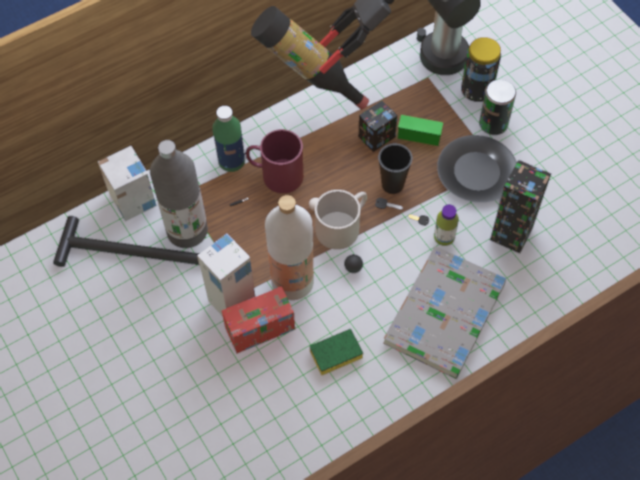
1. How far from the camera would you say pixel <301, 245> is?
Looks like 1.93m.
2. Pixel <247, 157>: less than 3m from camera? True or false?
true
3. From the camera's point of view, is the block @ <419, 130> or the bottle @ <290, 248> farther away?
The block, by depth.
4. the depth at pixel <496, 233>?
2.14m from the camera.
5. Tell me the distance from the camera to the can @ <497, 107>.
Approximately 2.22m.
